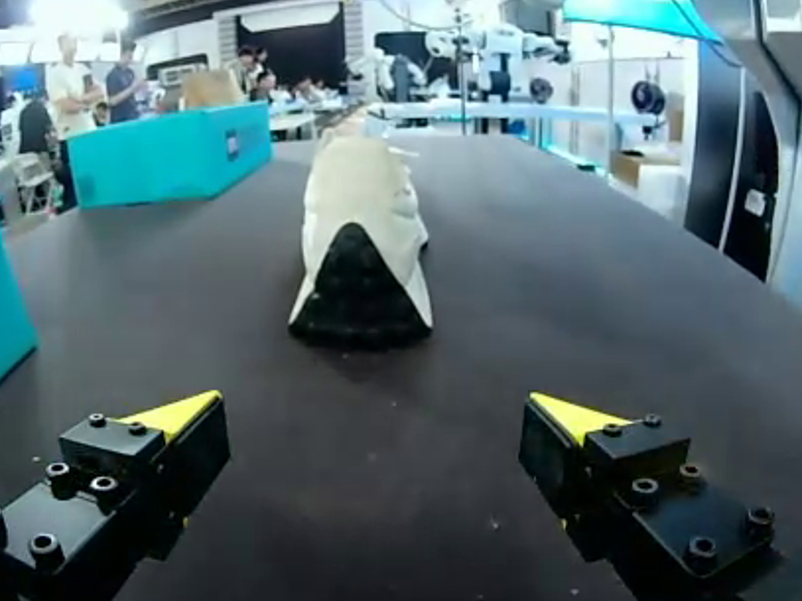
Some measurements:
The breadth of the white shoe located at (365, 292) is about 0.071 m.
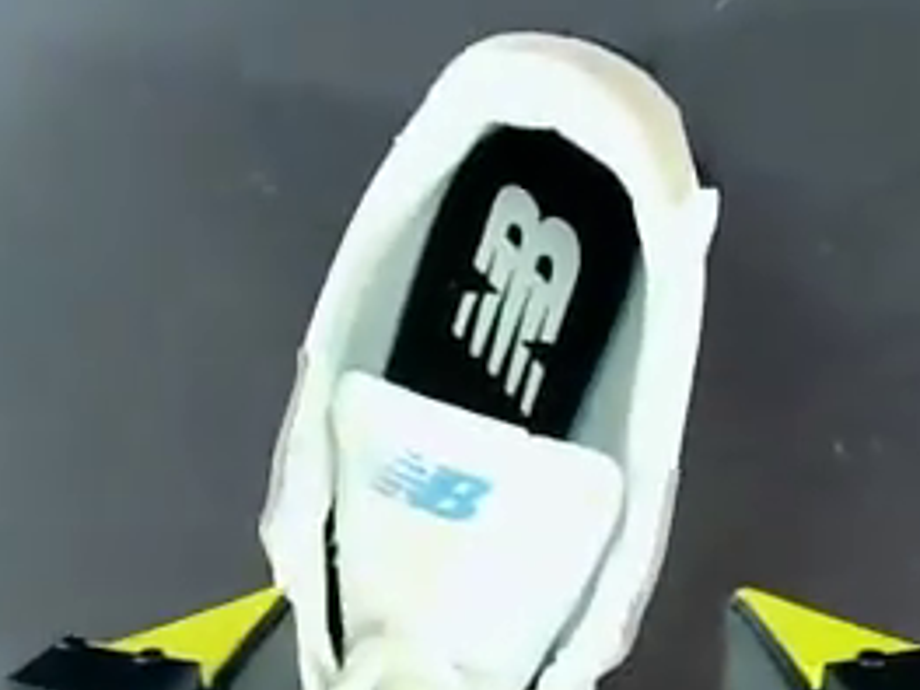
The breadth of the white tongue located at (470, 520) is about 0.058 m.
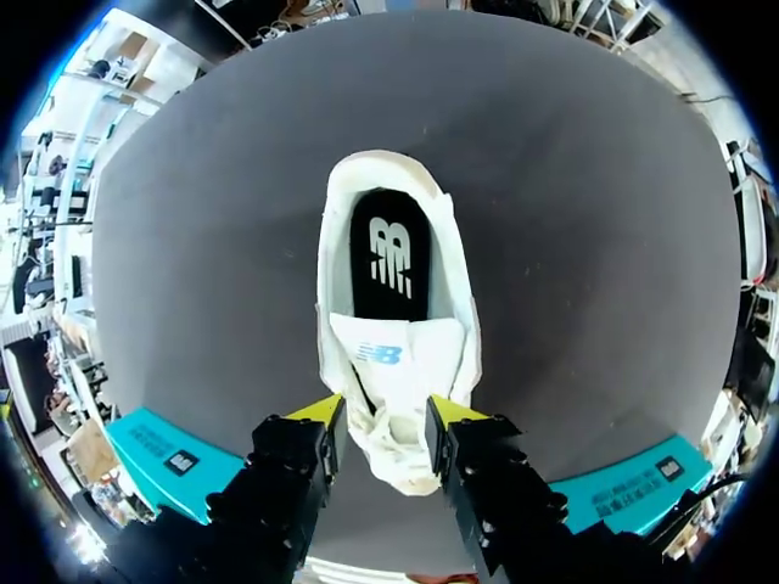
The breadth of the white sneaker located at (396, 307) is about 0.089 m.
